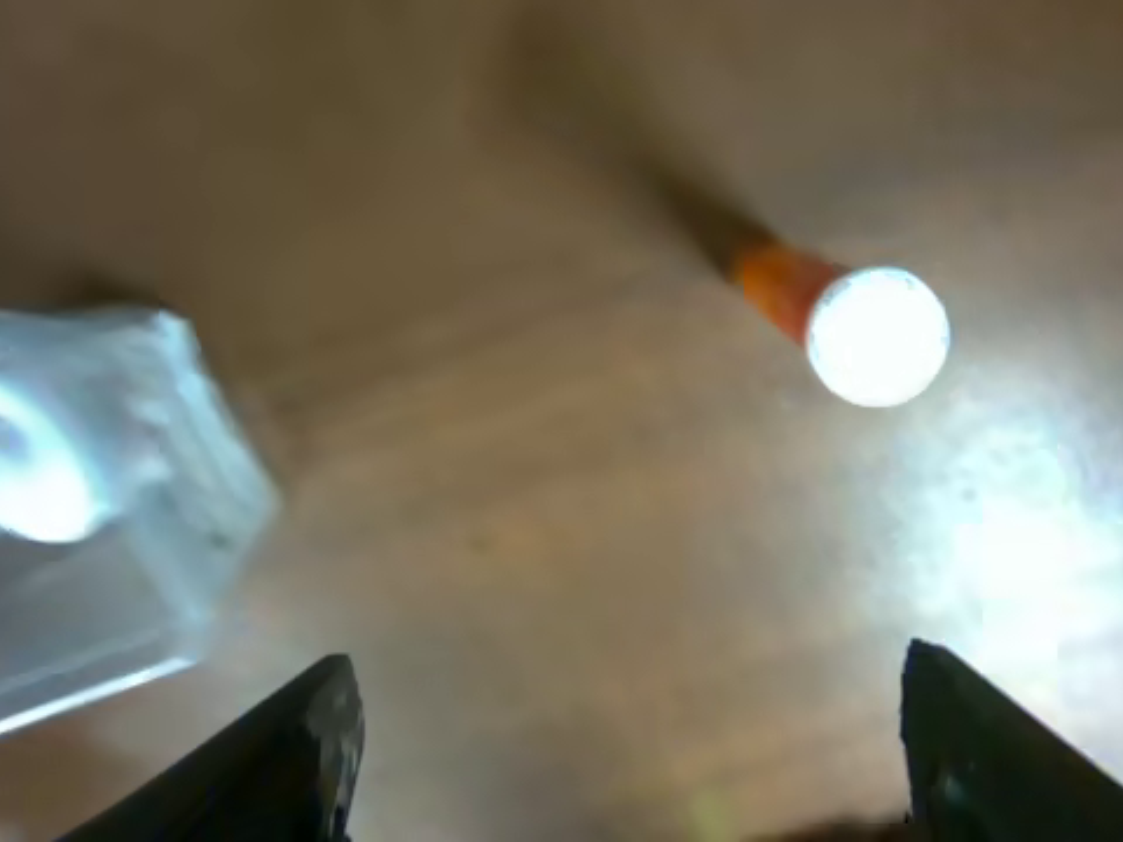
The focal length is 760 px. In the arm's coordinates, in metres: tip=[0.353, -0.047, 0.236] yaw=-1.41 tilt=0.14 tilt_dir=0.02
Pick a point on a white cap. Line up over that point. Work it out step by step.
White cap: at (876, 330)
Spot straight below the gripper: (594, 337)
Gap right in the image: about 0.070 m
Gap up in the image: about 0.027 m
Image right, in the arm's axes = (cos(yaw), sin(yaw)) = (cos(-1.41), sin(-1.41)) = (0.160, -0.987)
Image up, in the arm's axes = (-sin(yaw), cos(yaw)) = (0.987, 0.160)
Move = gap right * image right + gap up * image up = 0.070 * (0.160, -0.987) + 0.027 * (0.987, 0.160) = (0.038, -0.065) m
Target = tip + move = (0.353, -0.047) + (0.038, -0.065) = (0.391, -0.112) m
Distance to move = sqrt(0.038^2 + (-0.065)^2) = 0.075 m
Lined up before the move (within 0.02 m)? 0.075 >= 0.02, so no
